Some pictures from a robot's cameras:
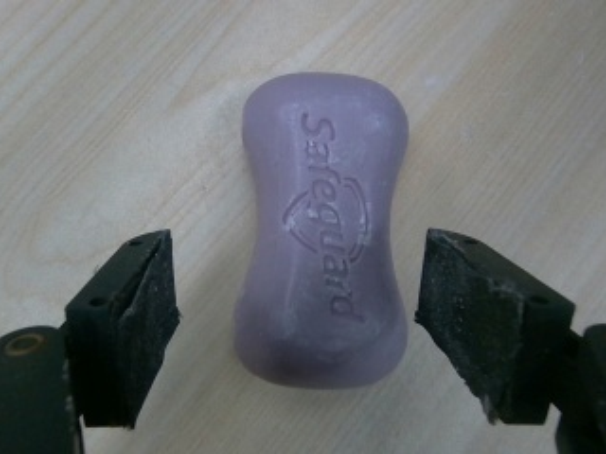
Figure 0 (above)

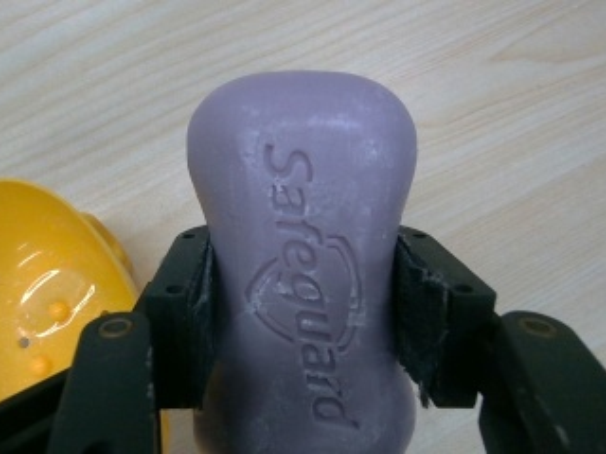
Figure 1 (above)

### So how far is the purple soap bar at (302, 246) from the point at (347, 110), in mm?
Approximately 27 mm

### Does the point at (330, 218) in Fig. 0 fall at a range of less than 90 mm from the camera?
No

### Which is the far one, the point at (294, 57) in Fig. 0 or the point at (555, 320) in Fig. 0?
The point at (294, 57) in Fig. 0

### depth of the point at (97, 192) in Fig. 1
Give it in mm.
Approximately 178 mm

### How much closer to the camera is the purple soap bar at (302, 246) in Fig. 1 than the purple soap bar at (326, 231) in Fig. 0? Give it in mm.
31 mm

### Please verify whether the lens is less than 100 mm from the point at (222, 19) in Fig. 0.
No

